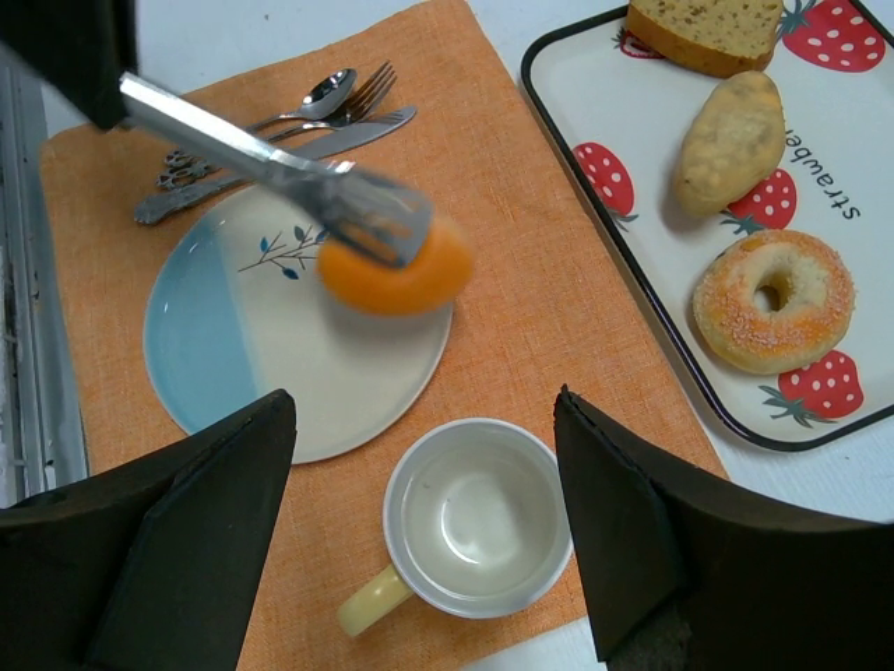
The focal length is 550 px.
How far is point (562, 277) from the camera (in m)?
0.36
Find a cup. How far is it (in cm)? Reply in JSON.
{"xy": [479, 517], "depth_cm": 25.9}
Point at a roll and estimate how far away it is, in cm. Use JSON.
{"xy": [398, 291], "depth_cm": 29.4}
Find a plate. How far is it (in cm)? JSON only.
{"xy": [238, 336], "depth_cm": 36.5}
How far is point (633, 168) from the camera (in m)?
0.40
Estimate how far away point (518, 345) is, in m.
0.35
